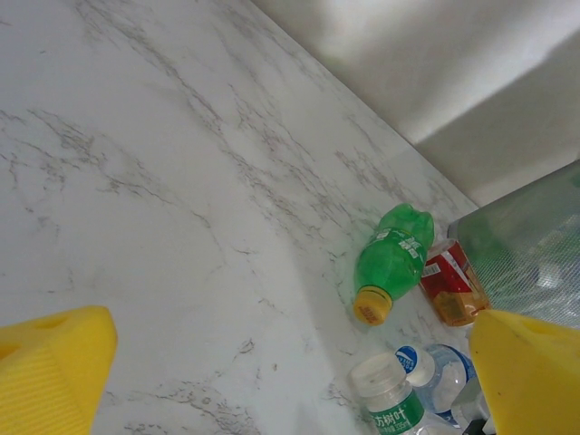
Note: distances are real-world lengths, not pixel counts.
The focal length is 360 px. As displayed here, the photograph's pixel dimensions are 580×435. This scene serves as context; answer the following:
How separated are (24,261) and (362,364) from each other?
252 millimetres

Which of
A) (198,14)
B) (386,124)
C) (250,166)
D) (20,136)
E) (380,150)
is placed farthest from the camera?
(386,124)

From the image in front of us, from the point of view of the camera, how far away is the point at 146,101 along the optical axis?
10.88 inches

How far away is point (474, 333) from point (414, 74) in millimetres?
529

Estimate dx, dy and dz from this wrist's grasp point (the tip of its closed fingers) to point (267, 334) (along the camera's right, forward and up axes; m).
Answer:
(-0.016, 0.165, -0.057)

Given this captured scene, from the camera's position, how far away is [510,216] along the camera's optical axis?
0.507m

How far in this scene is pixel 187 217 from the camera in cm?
25.7

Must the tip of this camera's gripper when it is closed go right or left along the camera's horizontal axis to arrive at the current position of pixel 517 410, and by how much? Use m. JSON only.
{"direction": "right", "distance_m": 0.050}

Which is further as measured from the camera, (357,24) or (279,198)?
(357,24)

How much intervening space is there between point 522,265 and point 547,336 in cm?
46.4

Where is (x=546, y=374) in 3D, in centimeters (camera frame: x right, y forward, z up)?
(5.1, 6.9, -3.1)

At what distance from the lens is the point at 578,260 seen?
0.421 meters

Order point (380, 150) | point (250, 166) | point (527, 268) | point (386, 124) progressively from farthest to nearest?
point (386, 124)
point (380, 150)
point (527, 268)
point (250, 166)

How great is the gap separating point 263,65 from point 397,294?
293 millimetres

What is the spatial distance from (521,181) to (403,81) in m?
0.357

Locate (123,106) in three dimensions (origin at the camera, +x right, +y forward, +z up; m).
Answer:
(-0.122, 0.260, 0.081)

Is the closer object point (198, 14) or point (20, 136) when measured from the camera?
point (20, 136)

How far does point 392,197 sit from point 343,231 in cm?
15.1

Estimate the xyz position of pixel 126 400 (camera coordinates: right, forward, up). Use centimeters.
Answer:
(-8.5, 18.4, -9.6)

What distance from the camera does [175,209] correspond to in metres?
0.252

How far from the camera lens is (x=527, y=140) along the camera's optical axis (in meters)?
0.621

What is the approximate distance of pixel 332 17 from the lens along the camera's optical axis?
481mm

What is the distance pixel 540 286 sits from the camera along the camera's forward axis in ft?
1.487

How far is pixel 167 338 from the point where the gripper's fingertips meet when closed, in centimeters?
14.4

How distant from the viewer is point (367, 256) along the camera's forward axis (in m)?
0.344

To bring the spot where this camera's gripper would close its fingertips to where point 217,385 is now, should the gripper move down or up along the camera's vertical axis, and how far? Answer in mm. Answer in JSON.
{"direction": "down", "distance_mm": 76}

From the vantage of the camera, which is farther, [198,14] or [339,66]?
[339,66]
